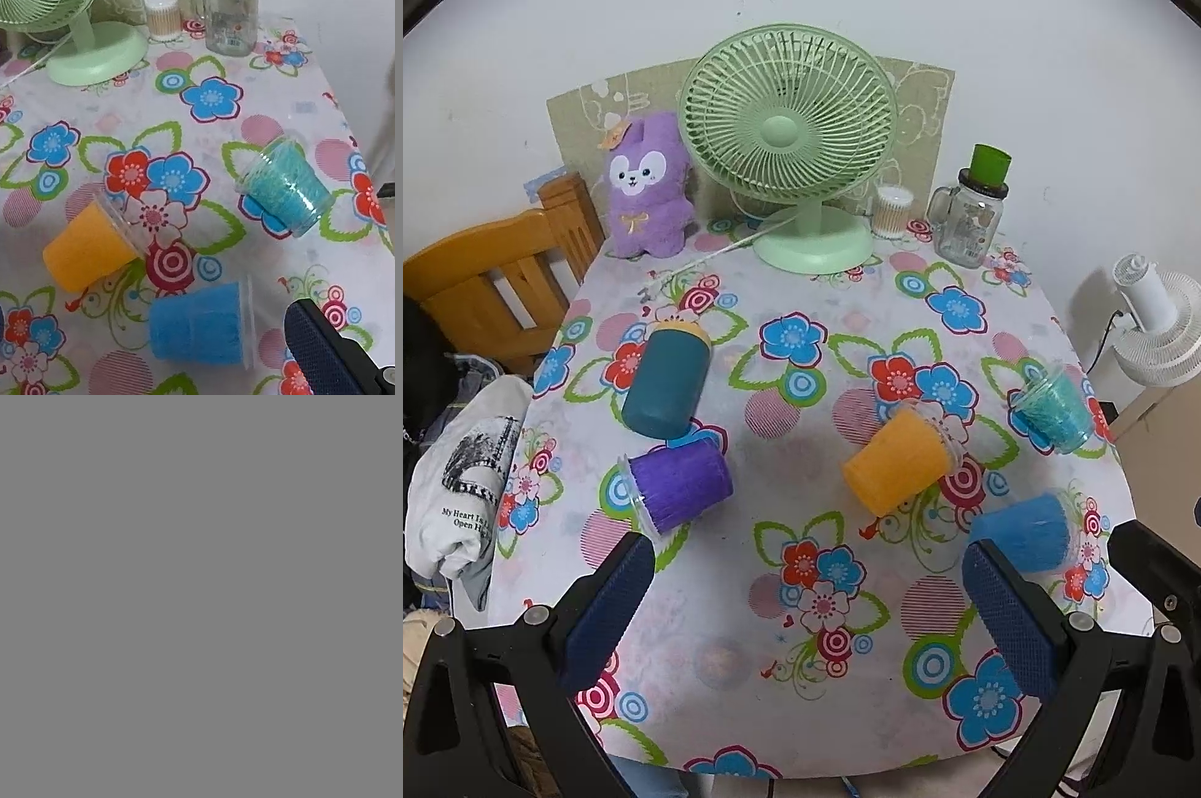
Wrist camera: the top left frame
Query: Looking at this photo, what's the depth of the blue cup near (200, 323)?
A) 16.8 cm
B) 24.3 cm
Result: B) 24.3 cm
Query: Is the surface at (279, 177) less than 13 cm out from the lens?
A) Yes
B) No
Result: B) No
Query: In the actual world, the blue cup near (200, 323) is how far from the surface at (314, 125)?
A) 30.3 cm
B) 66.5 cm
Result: A) 30.3 cm
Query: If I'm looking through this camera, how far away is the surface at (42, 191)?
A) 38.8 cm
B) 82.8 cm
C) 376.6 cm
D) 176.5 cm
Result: A) 38.8 cm
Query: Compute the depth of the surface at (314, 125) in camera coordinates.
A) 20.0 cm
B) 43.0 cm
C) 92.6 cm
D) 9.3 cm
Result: B) 43.0 cm
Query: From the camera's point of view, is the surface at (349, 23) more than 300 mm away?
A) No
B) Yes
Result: B) Yes
